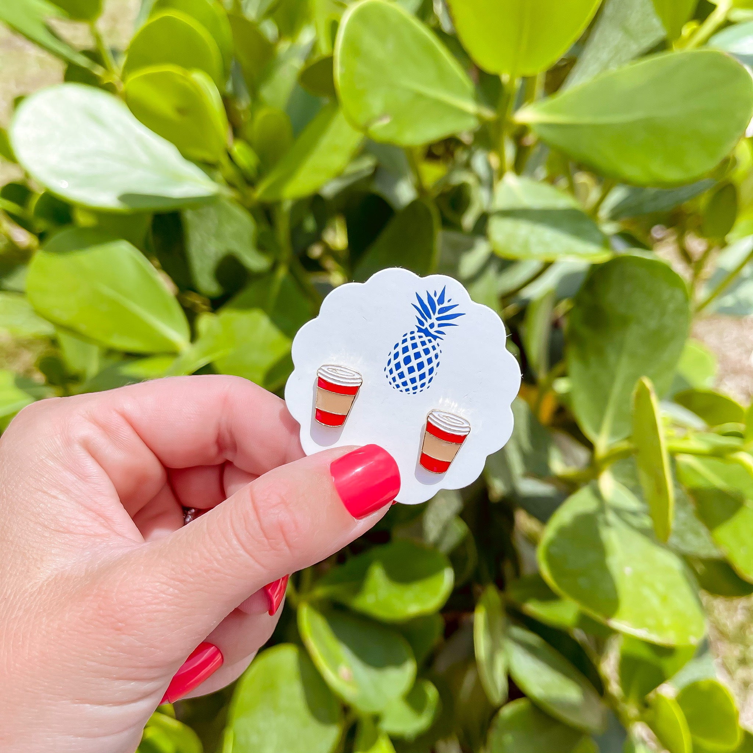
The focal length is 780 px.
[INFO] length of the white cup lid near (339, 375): 1 centimeter
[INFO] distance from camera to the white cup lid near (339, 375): 16 centimeters
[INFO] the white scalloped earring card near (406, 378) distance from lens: 16 centimeters
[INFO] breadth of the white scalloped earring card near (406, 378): 5 centimeters
